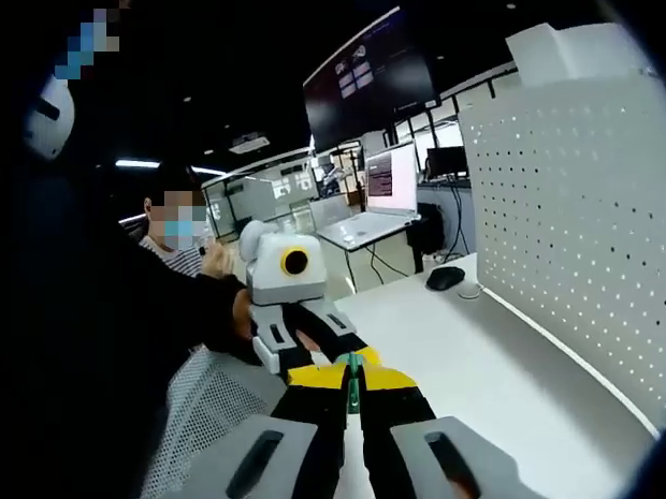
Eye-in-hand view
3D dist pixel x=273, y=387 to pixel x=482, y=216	45.1 cm
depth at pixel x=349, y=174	455.8 cm
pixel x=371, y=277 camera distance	247.7 cm
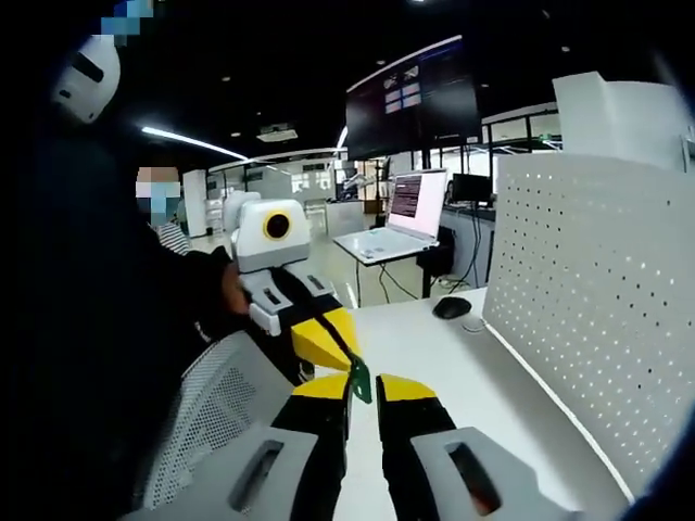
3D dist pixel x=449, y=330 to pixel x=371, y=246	37.6 cm
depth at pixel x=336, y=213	413.5 cm
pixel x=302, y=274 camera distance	21.2 cm
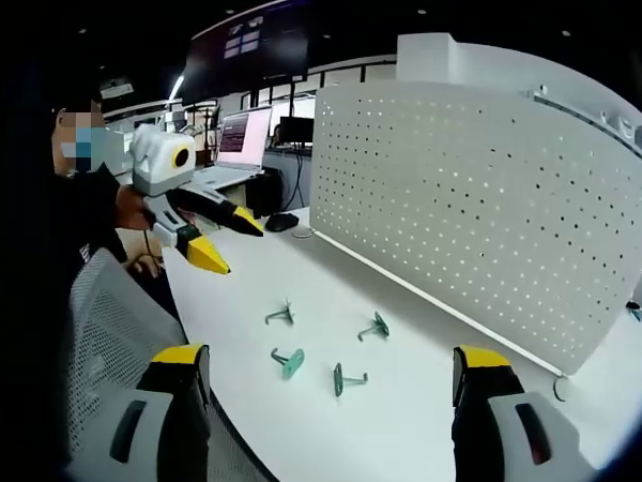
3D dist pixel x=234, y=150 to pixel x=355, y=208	61.7 cm
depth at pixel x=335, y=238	54.1 cm
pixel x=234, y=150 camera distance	81.1 cm
